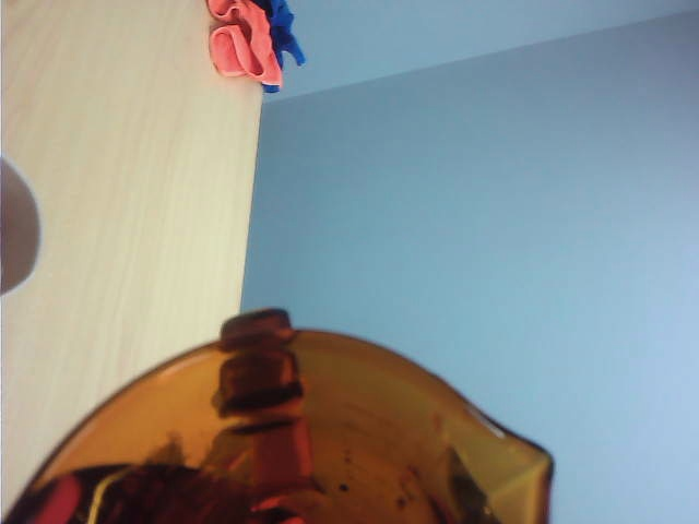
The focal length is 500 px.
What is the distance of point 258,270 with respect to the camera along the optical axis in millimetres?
2001

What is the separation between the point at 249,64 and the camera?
27.68 inches

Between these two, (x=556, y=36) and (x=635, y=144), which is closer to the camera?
(x=635, y=144)

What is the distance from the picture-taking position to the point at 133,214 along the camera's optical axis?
18.18 inches

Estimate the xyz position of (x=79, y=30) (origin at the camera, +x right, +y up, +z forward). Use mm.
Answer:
(-234, 195, 421)

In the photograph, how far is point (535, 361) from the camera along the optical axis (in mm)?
1563

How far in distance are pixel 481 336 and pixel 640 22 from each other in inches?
59.90

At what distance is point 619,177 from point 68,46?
1.80 metres

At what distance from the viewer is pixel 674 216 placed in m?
1.65

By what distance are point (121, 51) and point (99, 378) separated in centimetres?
30.3

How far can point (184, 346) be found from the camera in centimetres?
51.1

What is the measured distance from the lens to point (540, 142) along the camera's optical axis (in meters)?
1.93

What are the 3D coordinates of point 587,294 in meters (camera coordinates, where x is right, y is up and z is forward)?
(0.749, -0.109, 1.616)

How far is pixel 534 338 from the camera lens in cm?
159.6

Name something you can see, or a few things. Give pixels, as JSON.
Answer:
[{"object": "amber cup", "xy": [360, 427]}]

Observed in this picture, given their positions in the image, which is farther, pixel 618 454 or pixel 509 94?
pixel 509 94

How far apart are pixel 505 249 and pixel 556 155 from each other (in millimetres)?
443
